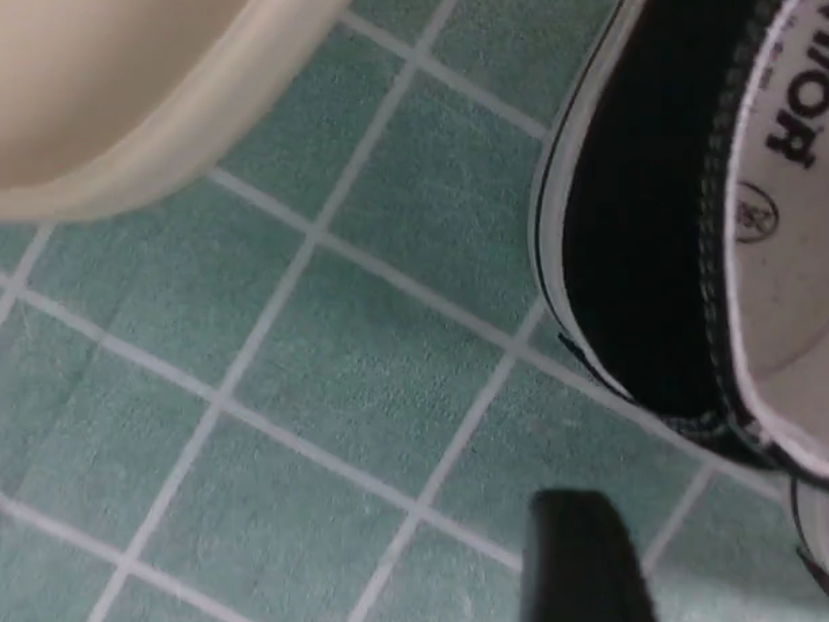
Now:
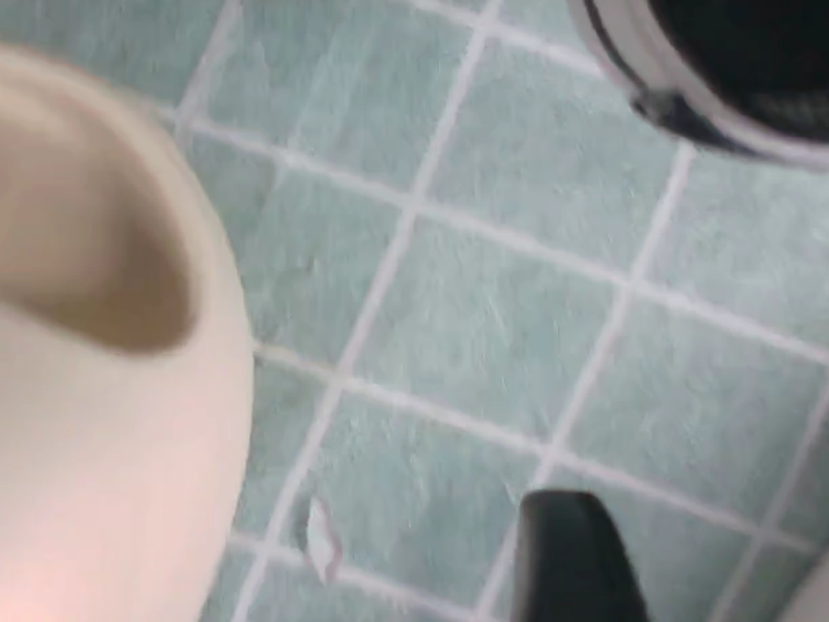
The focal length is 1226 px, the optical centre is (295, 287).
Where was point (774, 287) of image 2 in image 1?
out of view
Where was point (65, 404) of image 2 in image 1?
out of view
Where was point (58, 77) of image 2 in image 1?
out of view
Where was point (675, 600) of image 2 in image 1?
out of view
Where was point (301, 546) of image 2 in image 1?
out of view
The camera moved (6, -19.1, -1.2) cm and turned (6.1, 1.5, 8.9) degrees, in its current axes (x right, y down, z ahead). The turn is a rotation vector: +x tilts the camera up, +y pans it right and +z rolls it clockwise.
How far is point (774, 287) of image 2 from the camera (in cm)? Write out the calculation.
Same point in image 1: out of view, so can't triangulate
Estimated depth ≈ 24.8 cm
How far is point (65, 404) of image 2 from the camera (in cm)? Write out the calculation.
Same point in image 1: out of view, so can't triangulate
Estimated depth ≈ 19.2 cm
